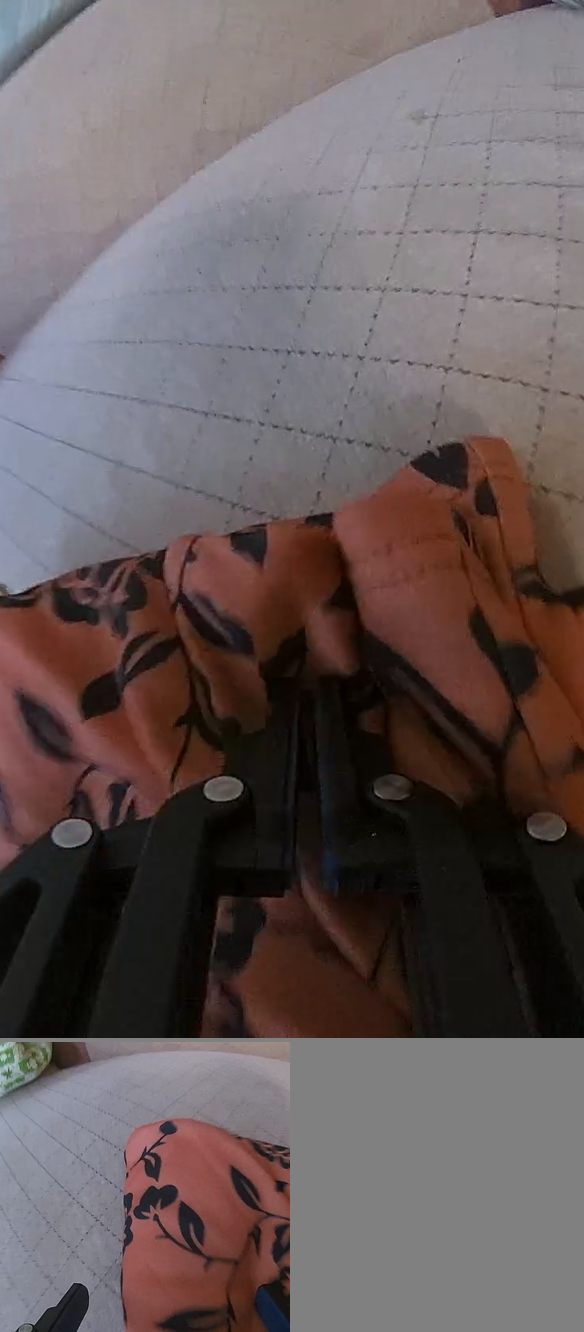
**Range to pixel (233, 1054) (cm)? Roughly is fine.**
~37 cm

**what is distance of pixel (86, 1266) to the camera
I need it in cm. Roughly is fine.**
~15 cm

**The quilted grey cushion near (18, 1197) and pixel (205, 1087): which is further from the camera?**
pixel (205, 1087)

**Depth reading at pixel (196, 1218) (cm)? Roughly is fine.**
~11 cm

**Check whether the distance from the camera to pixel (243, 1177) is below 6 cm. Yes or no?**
no

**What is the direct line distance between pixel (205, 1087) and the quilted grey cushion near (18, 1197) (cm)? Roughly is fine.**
~29 cm

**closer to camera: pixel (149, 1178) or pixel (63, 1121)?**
pixel (149, 1178)

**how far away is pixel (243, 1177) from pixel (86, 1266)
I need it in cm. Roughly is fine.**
~13 cm

